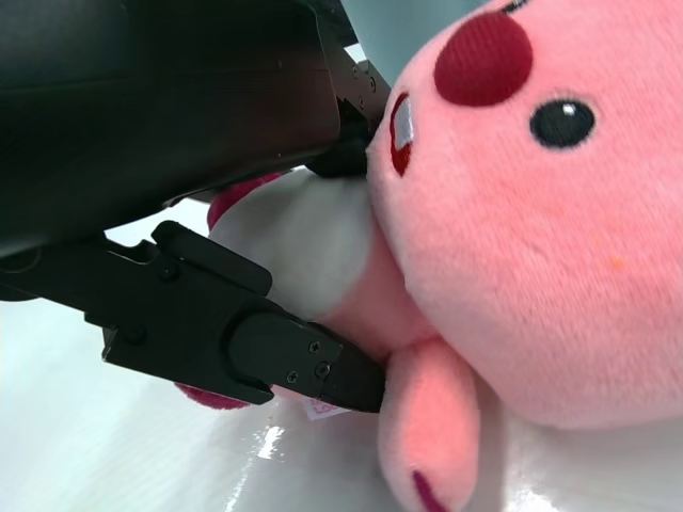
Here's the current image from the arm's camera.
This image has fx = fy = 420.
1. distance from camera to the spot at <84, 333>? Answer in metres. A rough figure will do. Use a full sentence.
The range from the camera to the spot at <84, 333> is 0.24 metres.
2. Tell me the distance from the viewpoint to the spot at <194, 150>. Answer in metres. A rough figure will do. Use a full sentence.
The spot at <194, 150> has a depth from the camera of 0.07 metres.
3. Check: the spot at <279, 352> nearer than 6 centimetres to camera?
no
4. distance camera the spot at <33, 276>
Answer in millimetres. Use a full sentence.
Along the camera's viewing axis, the spot at <33, 276> is 66 millimetres out.
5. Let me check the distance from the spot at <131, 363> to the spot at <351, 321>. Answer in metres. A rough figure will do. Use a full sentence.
Going straight from the spot at <131, 363> to the spot at <351, 321> covers 0.05 metres.
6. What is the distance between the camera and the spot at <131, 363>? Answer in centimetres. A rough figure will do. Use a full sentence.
The depth of the spot at <131, 363> is 8 centimetres.
